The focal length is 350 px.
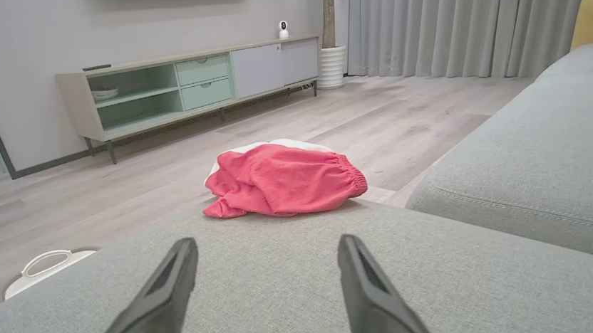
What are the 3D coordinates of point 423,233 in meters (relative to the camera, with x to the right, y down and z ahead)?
(0.138, 0.073, 0.389)

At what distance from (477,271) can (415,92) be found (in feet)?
9.655

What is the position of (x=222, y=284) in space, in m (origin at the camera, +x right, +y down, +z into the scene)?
(-0.069, 0.112, 0.316)

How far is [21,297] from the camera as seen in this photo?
1.145ft

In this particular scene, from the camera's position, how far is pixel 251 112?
2.895 metres

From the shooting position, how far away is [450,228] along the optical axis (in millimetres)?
406

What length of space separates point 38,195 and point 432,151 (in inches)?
75.38

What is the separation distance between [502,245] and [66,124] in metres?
2.343

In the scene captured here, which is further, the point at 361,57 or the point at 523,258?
the point at 361,57

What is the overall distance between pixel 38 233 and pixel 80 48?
127.6 centimetres

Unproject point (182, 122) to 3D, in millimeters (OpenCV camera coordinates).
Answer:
(-903, -345, 2779)

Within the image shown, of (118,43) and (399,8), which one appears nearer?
(118,43)

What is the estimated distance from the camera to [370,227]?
0.405 m

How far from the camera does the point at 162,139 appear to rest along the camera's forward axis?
240.7 cm

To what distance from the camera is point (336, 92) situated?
3419 mm

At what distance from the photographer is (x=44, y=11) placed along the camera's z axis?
6.193ft

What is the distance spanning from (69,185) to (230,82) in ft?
4.251

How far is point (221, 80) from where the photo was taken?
98.47 inches

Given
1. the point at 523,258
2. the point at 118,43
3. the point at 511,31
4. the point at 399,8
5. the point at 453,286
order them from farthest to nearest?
the point at 399,8
the point at 511,31
the point at 118,43
the point at 523,258
the point at 453,286

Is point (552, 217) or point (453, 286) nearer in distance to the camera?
point (453, 286)

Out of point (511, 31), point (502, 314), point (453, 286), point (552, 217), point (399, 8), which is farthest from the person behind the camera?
point (399, 8)

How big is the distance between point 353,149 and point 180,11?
63.98 inches

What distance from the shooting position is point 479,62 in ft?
11.478
